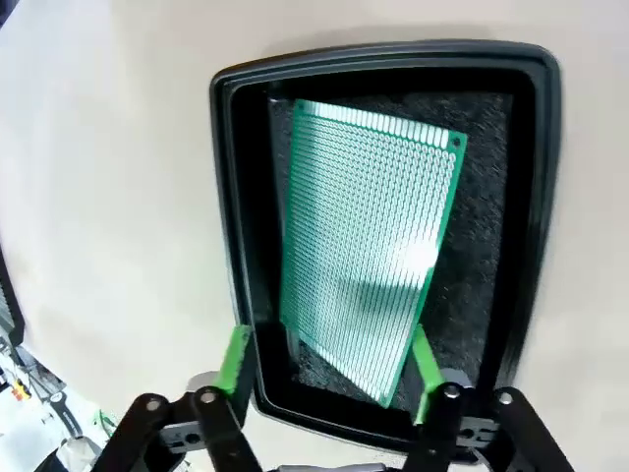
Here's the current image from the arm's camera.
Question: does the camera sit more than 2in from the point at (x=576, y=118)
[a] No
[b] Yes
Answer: [b] Yes

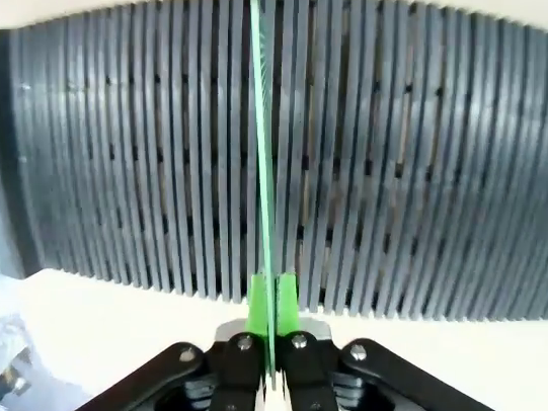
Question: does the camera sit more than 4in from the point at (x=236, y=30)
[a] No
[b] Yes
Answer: [b] Yes

